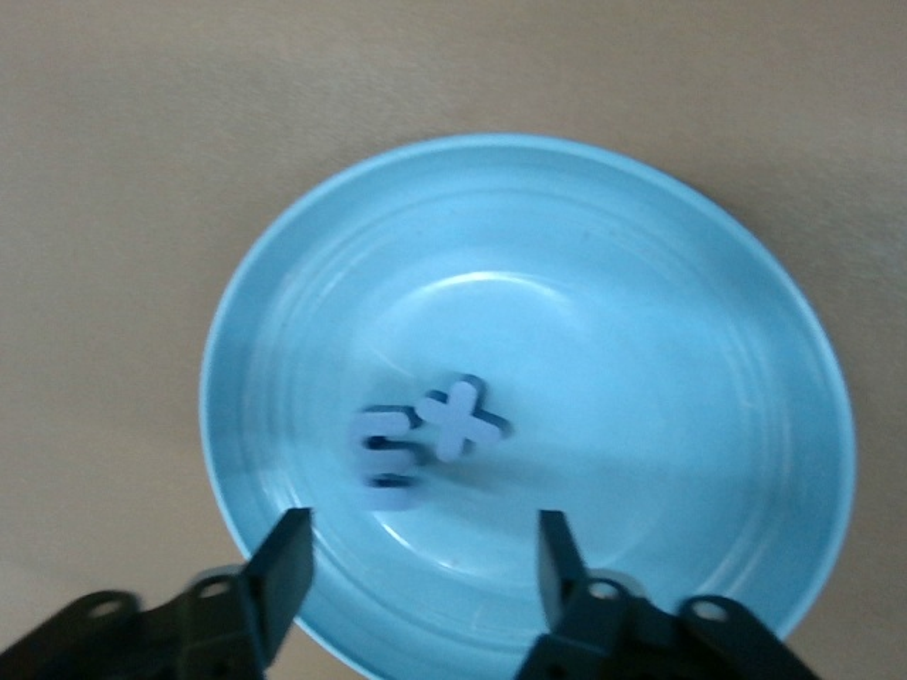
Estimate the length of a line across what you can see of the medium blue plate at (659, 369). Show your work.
True span ≈ 19.1 cm
Opposite edges: (206, 449), (832, 353)
Span in pixels = √((832 − 206)² + (449 − 353)²) = 633 px
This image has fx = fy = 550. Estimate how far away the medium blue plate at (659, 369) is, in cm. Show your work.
Distance = focal length × true span / span in pixels = 550 × 19.1 / 633 = 16.6 cm
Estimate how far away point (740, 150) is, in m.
0.154
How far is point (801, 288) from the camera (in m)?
0.161
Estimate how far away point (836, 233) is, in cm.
15.5
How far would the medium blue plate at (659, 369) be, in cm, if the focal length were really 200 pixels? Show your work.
Distance = focal length × true span / span in pixels = 200 × 19.1 / 633 = 6.0 cm
